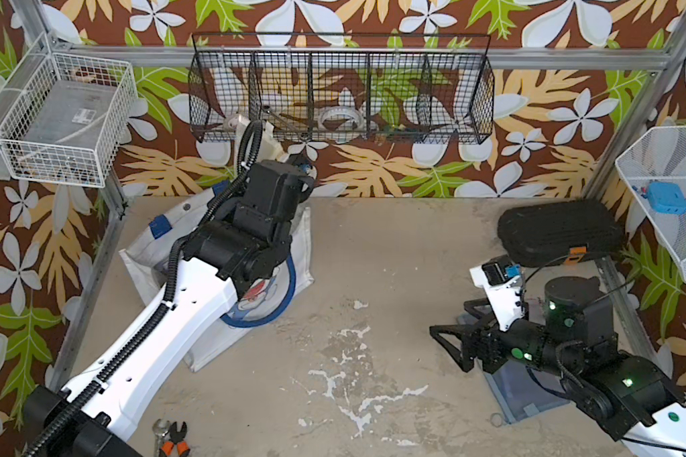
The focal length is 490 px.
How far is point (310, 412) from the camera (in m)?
0.90
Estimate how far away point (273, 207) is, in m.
0.57
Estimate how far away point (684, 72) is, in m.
0.95
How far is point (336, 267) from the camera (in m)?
1.09
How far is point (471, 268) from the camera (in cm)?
65.5
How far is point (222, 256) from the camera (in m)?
0.52
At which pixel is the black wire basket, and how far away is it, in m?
(255, 86), 0.986 m
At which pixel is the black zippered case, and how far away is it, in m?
(566, 242), 1.076 m
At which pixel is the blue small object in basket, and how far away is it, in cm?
(663, 197), 87.3 cm
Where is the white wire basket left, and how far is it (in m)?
(66, 112), 0.881 m
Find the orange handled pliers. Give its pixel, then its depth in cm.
(176, 433), 87.2 cm
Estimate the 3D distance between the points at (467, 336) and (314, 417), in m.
0.38
